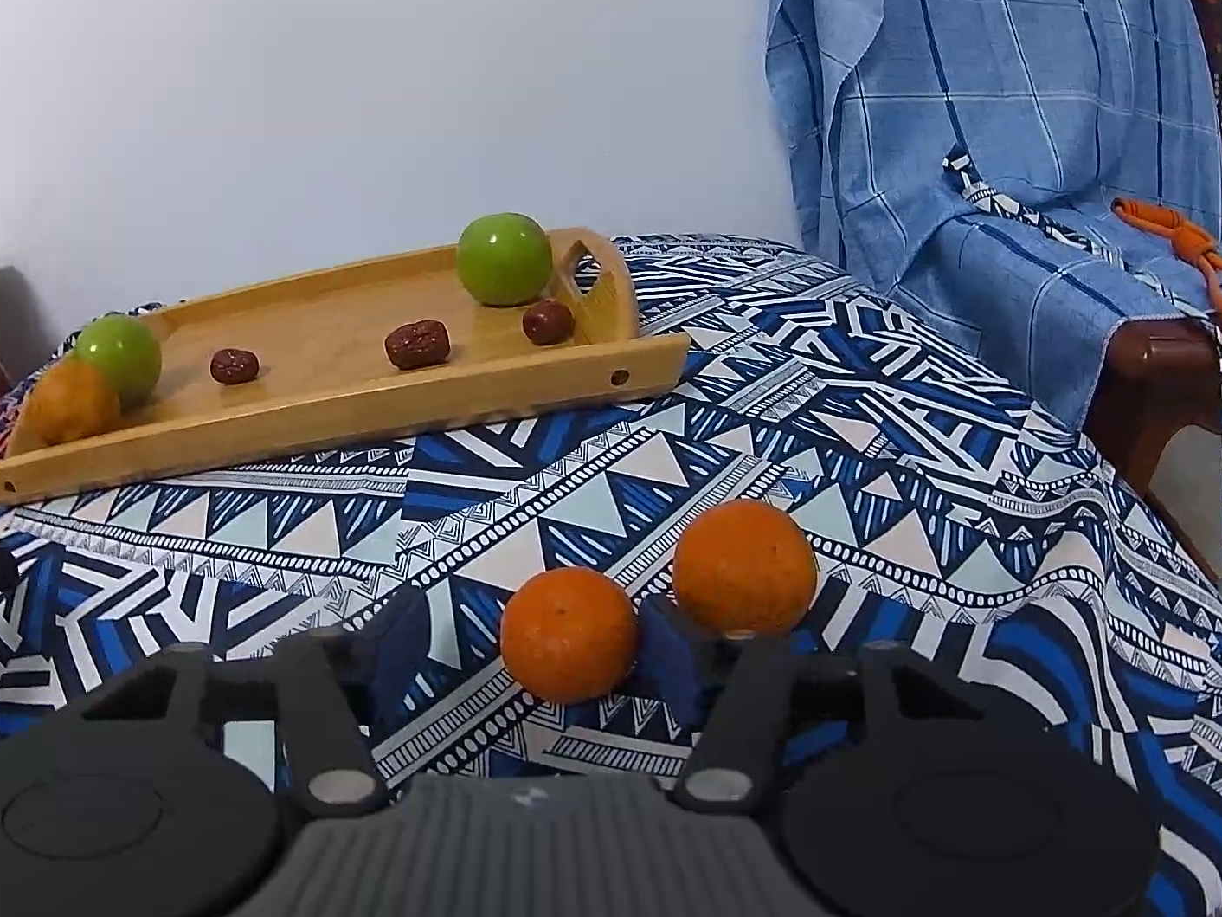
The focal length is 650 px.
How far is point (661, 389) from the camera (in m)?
0.273
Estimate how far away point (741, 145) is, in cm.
61.0
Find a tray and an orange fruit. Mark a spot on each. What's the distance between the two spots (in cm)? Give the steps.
Tray: at (356, 403), depth ~ 25.9 cm
Orange fruit: at (567, 637), depth ~ 14.5 cm
Difference in the image plane ~ 10.1 cm
Depth difference = 25.9 - 14.5 = 11.4 cm
Total distance = sqrt(difference in the image plane**2 + depth difference**2) = sqrt(10.1**2 + 11.4**2) = 15.2 cm
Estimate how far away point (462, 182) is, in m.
0.616
